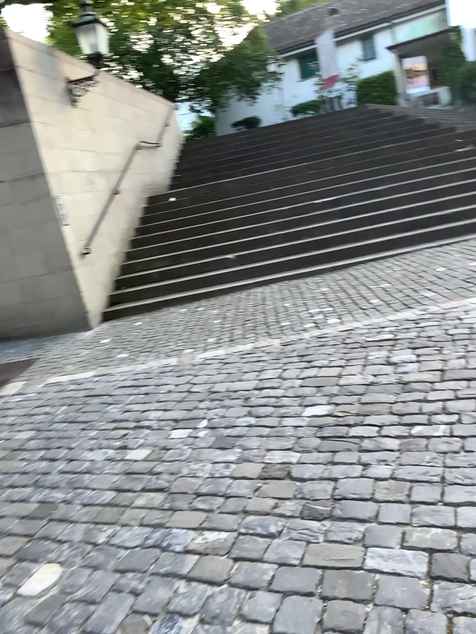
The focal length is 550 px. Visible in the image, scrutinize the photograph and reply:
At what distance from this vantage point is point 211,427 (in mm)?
3211

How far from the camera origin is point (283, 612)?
1.73 metres

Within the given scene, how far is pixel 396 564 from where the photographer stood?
1.81 meters

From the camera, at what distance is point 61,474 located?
3.02 meters

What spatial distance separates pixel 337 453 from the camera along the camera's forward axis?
258 cm

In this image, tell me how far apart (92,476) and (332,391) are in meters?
1.44

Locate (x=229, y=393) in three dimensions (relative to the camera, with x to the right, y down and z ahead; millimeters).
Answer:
(-60, 517, 3681)

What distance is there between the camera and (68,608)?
77.3 inches

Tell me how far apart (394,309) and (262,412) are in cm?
197

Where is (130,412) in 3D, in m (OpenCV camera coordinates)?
(-0.72, 0.64, 3.72)

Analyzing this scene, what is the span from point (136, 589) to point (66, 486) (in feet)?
3.37

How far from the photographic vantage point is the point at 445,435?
8.25ft

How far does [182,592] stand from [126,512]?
660 mm

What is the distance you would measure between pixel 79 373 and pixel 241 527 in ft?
10.3

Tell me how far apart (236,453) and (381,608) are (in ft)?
4.11

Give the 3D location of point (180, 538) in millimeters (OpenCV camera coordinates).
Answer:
(-233, 892, 2224)

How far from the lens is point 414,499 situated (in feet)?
6.92

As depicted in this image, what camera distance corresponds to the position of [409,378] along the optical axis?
3.21m
